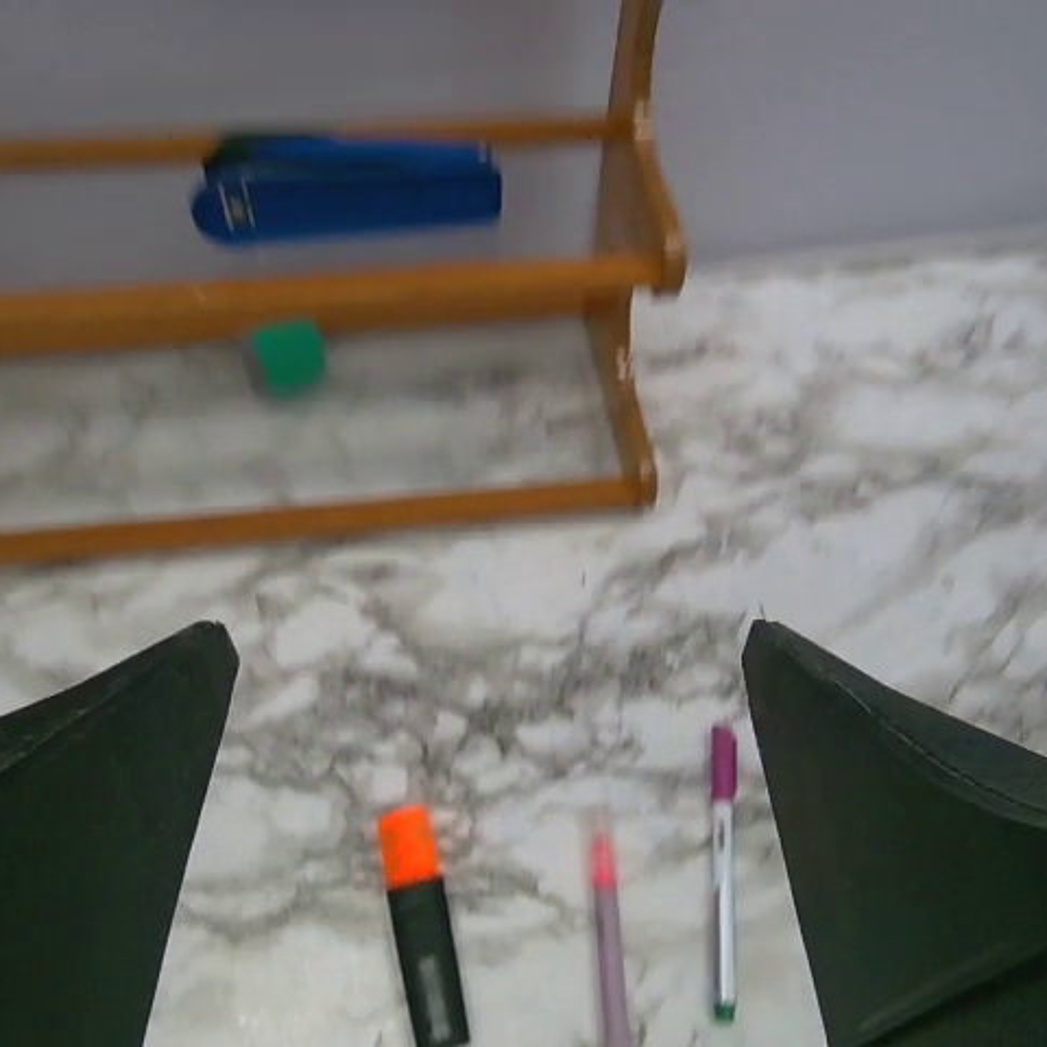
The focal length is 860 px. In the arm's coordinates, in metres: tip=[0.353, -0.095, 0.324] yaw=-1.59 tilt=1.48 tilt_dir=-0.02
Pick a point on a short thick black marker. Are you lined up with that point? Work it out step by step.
Short thick black marker: pixel (437, 969)
Where the gripper would land if lowered straight down: (479, 949)
Gap right in the picture: about -0.019 m
Gap up in the picture: about -0.010 m
Picture right, in the arm's axes = (cos(yaw), sin(yaw)) = (cos(-1.59), sin(-1.59)) = (-0.019, -1.000)
Picture up, in the arm's axes = (-sin(yaw), cos(yaw)) = (1.000, -0.019)
Move = gap right * picture right + gap up * picture up = -0.019 * (-0.019, -1.000) + (-0.010) * (1.000, -0.019) = (-0.010, 0.019) m
Target = tip + move = (0.353, -0.095) + (-0.010, 0.019) = (0.343, -0.076) m
Length of the move = sqrt((-0.010)^2 + 0.019^2) = 0.021 m
Lined up (within 0.02 m)? 0.021 >= 0.02, so no
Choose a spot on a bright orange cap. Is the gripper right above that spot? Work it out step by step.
Bright orange cap: pixel (402, 843)
Where the gripper would land if lowered straight down: (479, 949)
Gap right in the picture: about -0.038 m
Gap up in the picture: about 0.044 m
Picture right, in the arm's axes = (cos(yaw), sin(yaw)) = (cos(-1.59), sin(-1.59)) = (-0.019, -1.000)
Picture up, in the arm's axes = (-sin(yaw), cos(yaw)) = (1.000, -0.019)
Move = gap right * picture right + gap up * picture up = -0.038 * (-0.019, -1.000) + 0.044 * (1.000, -0.019) = (0.045, 0.037) m
Target = tip + move = (0.353, -0.095) + (0.045, 0.037) = (0.398, -0.058) m
Length of the move = sqrt(0.045^2 + 0.037^2) = 0.058 m
Lined up (within 0.02 m)? 0.058 >= 0.02, so no
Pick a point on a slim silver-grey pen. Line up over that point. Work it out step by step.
Slim silver-grey pen: pixel (723, 919)
Where the gripper would land if lowered straight down: (479, 949)
Gap right in the picture: about 0.117 m
Gap up in the picture: about 0.013 m
Picture right, in the arm's axes = (cos(yaw), sin(yaw)) = (cos(-1.59), sin(-1.59)) = (-0.019, -1.000)
Picture up, in the arm's axes = (-sin(yaw), cos(yaw)) = (1.000, -0.019)
Move = gap right * picture right + gap up * picture up = 0.117 * (-0.019, -1.000) + 0.013 * (1.000, -0.019) = (0.011, -0.117) m
Target = tip + move = (0.353, -0.095) + (0.011, -0.117) = (0.364, -0.212) m
Length of the move = sqrt(0.011^2 + (-0.117)^2) = 0.118 m
Lined up to begin with (within 0.02 m)? 0.118 >= 0.02, so no
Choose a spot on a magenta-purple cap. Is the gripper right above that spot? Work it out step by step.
Magenta-purple cap: pixel (723, 755)
Where the gripper would land if lowered straight down: (479, 949)
Gap right in the picture: about 0.125 m
Gap up in the picture: about 0.092 m
Picture right, in the arm's axes = (cos(yaw), sin(yaw)) = (cos(-1.59), sin(-1.59)) = (-0.019, -1.000)
Picture up, in the arm's axes = (-sin(yaw), cos(yaw)) = (1.000, -0.019)
Move = gap right * picture right + gap up * picture up = 0.125 * (-0.019, -1.000) + 0.092 * (1.000, -0.019) = (0.090, -0.127) m
Target = tip + move = (0.353, -0.095) + (0.090, -0.127) = (0.443, -0.222) m
Length of the move = sqrt(0.090^2 + (-0.127)^2) = 0.156 m
Lined up (within 0.02 m)? 0.156 >= 0.02, so no
